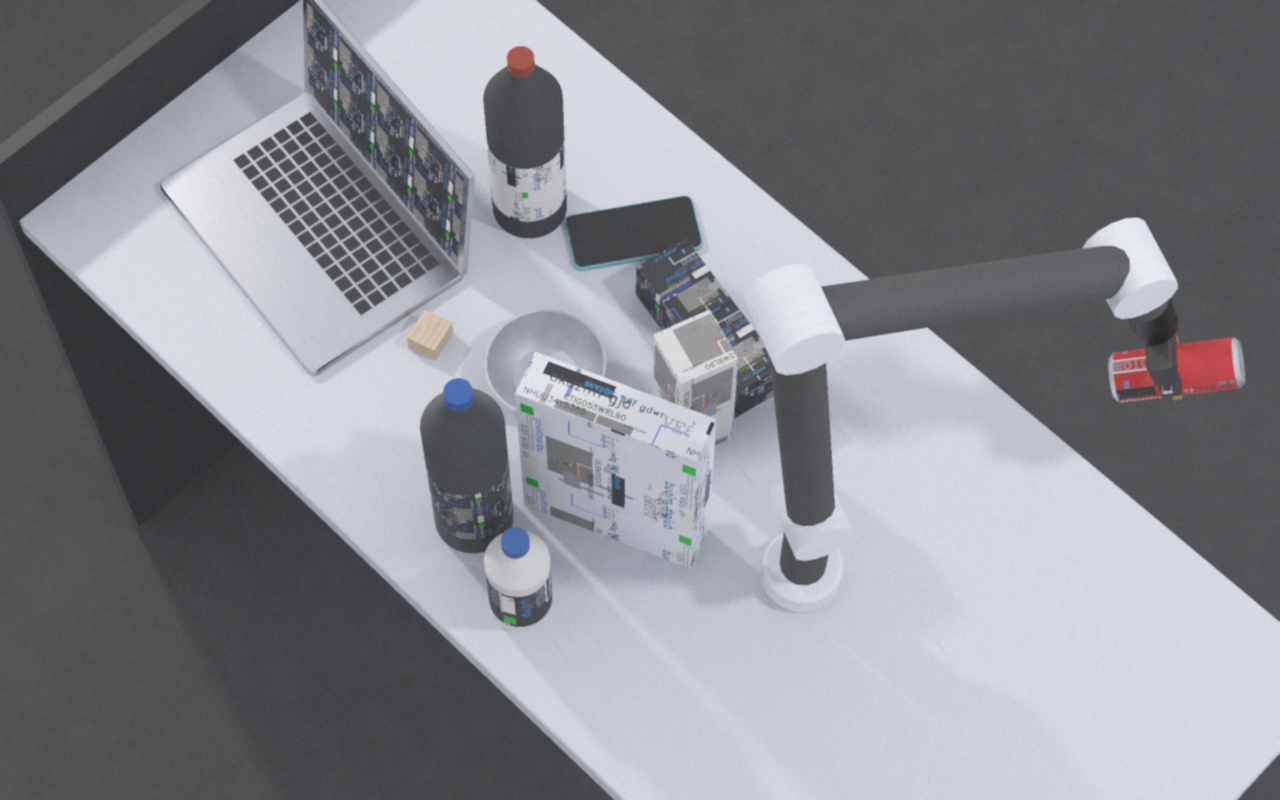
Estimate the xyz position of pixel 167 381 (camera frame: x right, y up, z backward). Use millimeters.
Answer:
(-654, 26, -3570)

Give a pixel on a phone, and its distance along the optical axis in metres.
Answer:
(631, 232), 3.012 metres

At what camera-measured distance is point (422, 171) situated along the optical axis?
2.914m

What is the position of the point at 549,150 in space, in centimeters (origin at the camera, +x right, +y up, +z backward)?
(-10.0, 27.7, -286.2)

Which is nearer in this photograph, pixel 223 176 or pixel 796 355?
pixel 796 355

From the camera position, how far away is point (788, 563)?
275.3 centimetres

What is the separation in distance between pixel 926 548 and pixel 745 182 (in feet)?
1.664

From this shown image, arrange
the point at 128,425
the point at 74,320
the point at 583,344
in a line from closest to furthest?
the point at 583,344 → the point at 74,320 → the point at 128,425

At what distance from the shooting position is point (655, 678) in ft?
9.106

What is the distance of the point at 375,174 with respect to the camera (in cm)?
304.1

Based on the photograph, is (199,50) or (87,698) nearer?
(199,50)

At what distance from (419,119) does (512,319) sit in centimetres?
25.2

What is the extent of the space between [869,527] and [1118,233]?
1.743 feet

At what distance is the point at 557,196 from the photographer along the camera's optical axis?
296.3 centimetres

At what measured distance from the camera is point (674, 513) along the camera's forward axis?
271.8 cm

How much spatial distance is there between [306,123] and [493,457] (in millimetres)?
624

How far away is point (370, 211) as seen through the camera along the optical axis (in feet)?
9.898

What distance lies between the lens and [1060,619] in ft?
9.214
